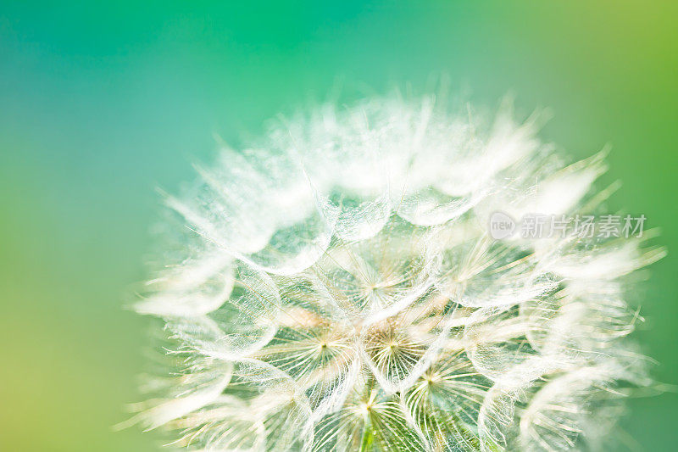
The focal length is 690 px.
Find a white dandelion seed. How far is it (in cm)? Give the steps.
Position in the image: (391, 292)
Opposite edges: (137, 304), (658, 253)
Size in the image = √((658 − 137)² + (304 − 253)²) = 523 px
True size ≈ 6.5 cm
Depth = focal length × true size / size in the image = 690 × 6.5 / 523 = 8.6 cm
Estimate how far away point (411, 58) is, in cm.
11.4
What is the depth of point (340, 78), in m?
0.114
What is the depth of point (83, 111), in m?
0.114
